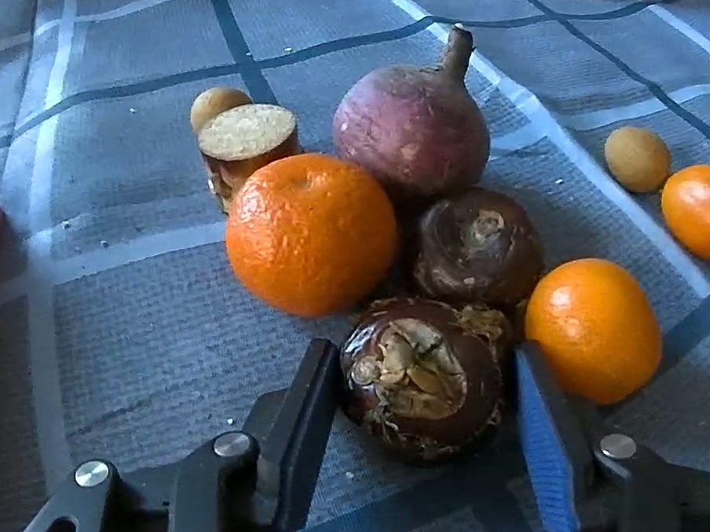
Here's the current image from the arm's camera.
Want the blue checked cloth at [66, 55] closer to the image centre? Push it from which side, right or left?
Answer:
Left.
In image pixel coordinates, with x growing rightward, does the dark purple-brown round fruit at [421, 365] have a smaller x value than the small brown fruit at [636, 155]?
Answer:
Yes.
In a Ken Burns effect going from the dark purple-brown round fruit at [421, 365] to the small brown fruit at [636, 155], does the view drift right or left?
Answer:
Right.
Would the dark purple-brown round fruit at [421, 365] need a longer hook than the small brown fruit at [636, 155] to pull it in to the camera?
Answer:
No.
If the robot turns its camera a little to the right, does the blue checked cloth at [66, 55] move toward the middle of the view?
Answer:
No.
